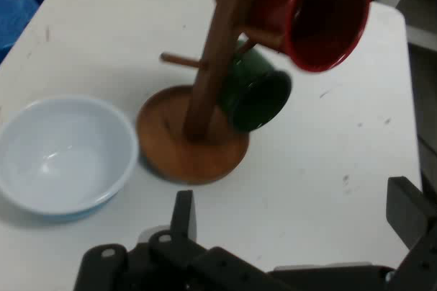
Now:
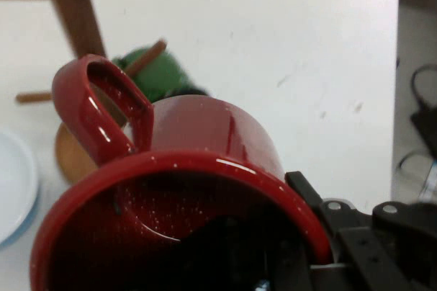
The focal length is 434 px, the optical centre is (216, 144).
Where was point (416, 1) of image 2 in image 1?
hidden
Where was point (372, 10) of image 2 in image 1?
[387, 48]
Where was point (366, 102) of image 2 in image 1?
[393, 117]
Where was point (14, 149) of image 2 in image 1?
[111, 121]
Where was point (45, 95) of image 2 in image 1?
[180, 59]
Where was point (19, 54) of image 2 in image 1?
[89, 51]
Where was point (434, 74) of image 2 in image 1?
hidden
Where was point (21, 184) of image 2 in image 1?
[110, 156]
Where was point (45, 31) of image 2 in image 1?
[113, 35]
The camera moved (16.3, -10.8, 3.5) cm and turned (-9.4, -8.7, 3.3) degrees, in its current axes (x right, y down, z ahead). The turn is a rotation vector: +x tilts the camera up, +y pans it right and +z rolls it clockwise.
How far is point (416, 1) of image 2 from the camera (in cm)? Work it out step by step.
In image 1: hidden, so can't triangulate
Estimated depth ~ 151.2 cm
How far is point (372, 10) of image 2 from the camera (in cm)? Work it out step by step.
In image 1: (387, 48)
Lens distortion: small
With the camera's turn undone = (387, 48) rotated by (9.4, 8.7, -3.3) degrees = (472, -55)
Disparity in x = 472 - 372 = 100 px
Pixels from centre = 472 - 216 = 256 px
Depth = (focal length * move right - pixels from centre * move ahead) / disparity = (434 * 16.3 - 256 * 3.5) / 100 = (7074.2 - 896) / 100 = 6178.2 / 100 = 61.8 cm
